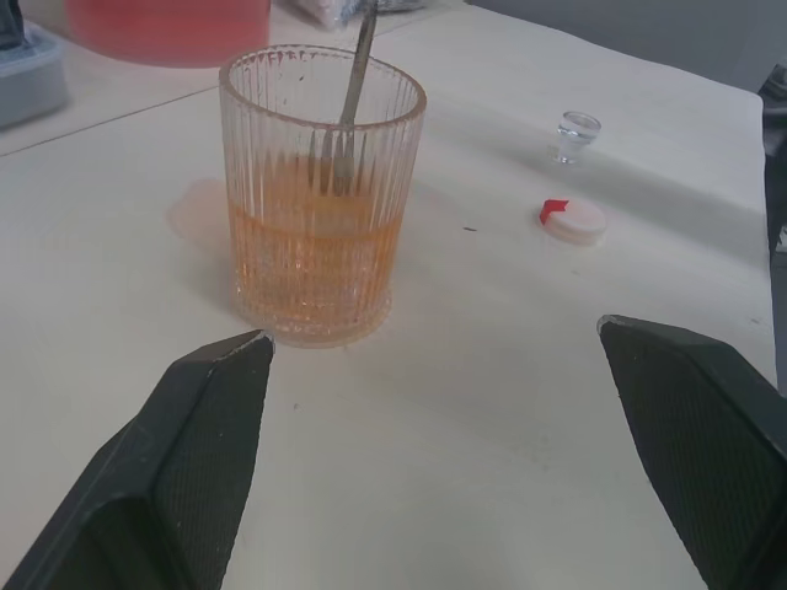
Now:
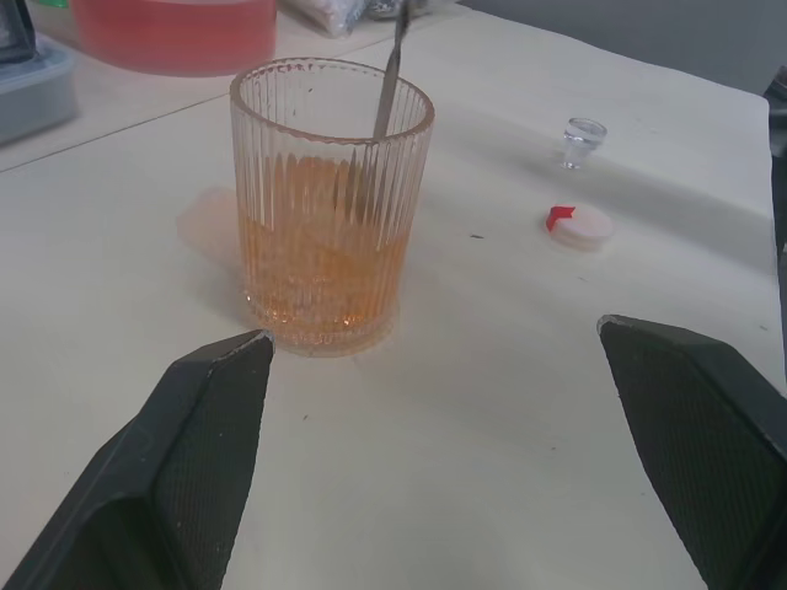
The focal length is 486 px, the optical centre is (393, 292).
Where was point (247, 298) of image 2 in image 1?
[238, 289]
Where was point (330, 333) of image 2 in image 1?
[321, 324]
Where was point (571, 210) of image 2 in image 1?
[564, 204]
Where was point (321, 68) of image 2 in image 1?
[312, 55]
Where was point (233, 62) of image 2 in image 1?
[226, 53]
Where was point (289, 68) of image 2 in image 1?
[280, 55]
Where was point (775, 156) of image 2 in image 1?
[768, 155]
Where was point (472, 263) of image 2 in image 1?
[465, 256]
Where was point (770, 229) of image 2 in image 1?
[762, 224]
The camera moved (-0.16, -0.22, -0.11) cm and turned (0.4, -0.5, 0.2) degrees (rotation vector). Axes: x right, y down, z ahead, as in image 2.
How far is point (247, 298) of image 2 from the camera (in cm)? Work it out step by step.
Same point in image 1: (238, 289)
Lens distortion: small
Without the rotation = (238, 289) rotated by (-0.4, 0.5, -0.2) degrees = (243, 293)
Shift in y = 293 - 298 = -5 px, too small to triangulate
Estimated depth ≈ 20.9 cm
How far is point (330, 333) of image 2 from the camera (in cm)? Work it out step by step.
Same point in image 1: (321, 324)
Lens distortion: small
Without the rotation = (321, 324) rotated by (-0.4, 0.5, -0.2) degrees = (325, 328)
Shift in x = 325 - 330 = -5 px, too small to triangulate
Estimated depth ≈ 19.6 cm
